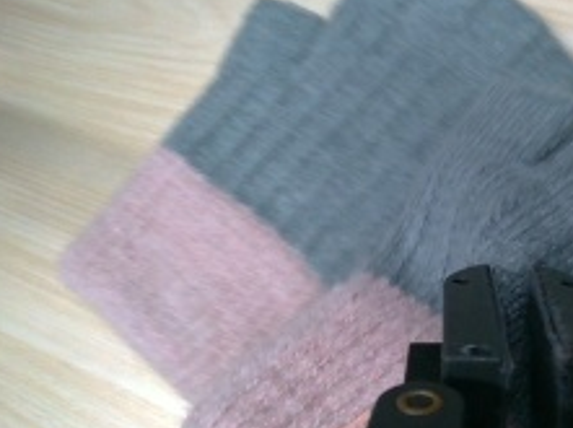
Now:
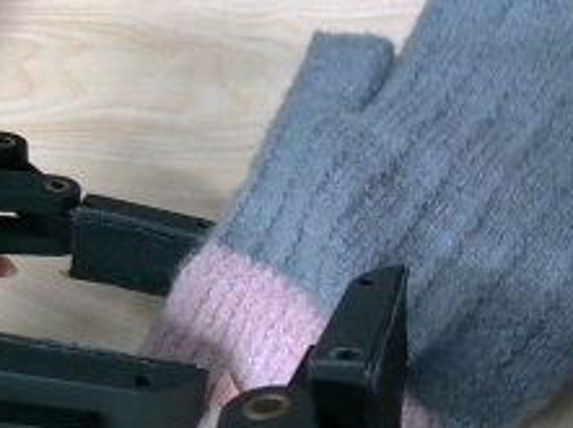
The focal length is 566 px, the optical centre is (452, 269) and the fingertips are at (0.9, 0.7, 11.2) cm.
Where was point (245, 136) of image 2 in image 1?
[147, 44]
